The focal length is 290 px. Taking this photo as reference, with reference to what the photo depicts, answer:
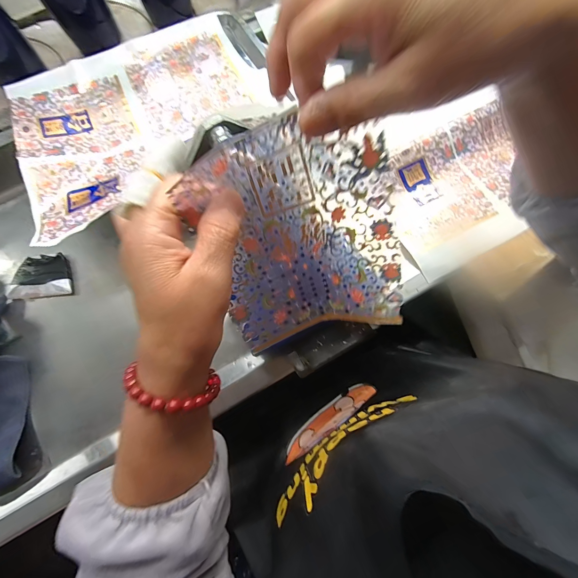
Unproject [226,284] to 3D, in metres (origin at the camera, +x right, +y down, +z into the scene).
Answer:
(-0.034, -0.003, 0.161)

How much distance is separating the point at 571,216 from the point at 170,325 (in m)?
0.261

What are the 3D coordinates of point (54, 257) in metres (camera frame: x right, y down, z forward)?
(-0.318, -0.043, 0.396)

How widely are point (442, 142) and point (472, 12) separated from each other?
1.098ft

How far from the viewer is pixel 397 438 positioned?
0.171 m

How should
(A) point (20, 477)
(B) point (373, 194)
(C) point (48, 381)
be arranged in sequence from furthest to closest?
(C) point (48, 381)
(A) point (20, 477)
(B) point (373, 194)

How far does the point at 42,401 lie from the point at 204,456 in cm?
28.3

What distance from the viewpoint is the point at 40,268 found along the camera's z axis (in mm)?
394

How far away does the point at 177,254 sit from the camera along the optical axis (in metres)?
0.157

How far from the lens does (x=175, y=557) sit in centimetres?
17.5

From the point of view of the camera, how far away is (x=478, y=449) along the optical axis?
0.156 metres

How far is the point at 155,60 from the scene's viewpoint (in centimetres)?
43.4

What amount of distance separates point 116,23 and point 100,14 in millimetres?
35

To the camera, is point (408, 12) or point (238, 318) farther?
point (238, 318)

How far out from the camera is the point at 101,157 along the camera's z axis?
38.7cm

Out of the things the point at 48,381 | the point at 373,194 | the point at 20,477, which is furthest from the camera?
the point at 48,381

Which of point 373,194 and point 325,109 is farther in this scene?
point 373,194

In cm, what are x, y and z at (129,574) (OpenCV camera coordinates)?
(-9.2, 16.5, 16.9)

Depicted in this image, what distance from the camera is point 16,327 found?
1.220ft

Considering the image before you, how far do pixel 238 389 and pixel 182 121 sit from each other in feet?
1.181

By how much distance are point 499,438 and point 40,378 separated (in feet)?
1.557

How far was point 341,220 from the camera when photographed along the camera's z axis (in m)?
0.195

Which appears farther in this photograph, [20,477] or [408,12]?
[20,477]
